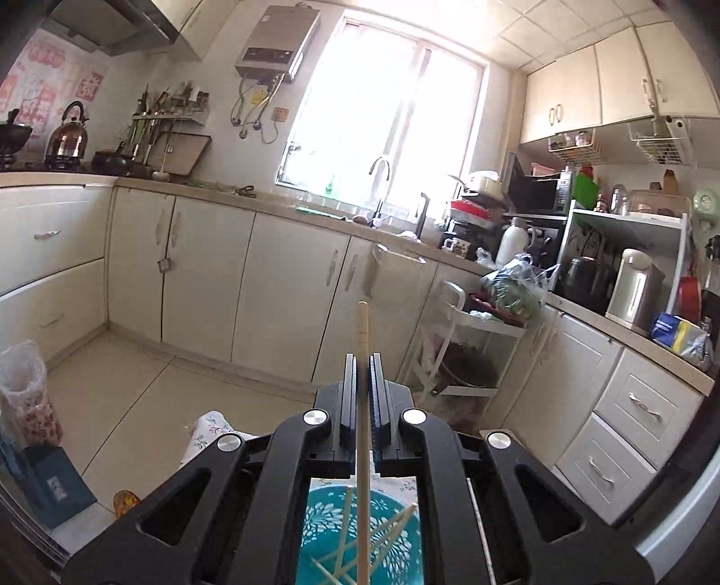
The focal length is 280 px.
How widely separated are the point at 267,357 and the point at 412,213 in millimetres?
1149

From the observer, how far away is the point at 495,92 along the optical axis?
137.4cm

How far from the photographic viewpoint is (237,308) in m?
1.048

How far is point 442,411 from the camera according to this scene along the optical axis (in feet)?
3.329

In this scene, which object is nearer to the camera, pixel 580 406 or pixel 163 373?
pixel 580 406

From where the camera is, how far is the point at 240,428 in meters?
0.887

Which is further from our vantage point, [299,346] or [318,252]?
[299,346]

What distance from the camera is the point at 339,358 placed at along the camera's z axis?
1.155 metres

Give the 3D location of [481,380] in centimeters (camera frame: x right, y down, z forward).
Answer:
(50.6, 36.4, 101.9)

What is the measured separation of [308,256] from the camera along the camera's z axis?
1023mm

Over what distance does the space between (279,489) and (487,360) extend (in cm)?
124.6

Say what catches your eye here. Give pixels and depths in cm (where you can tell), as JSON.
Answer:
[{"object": "bright window", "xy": [387, 112]}, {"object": "thermos pot", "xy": [634, 287]}, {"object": "range hood", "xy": [112, 22]}, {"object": "pale countertop", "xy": [209, 195], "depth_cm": 91.2}, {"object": "microwave", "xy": [539, 189], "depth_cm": 125.5}, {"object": "gas water heater", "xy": [276, 41]}]

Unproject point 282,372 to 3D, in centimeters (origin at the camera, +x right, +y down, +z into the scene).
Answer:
(-33.4, 35.4, 115.4)

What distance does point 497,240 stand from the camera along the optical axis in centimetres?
135.1

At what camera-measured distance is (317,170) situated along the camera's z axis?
1.485 meters

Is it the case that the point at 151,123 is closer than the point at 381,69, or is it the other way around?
the point at 151,123

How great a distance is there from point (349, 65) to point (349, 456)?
6.342 feet

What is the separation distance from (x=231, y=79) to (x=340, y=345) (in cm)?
165.7
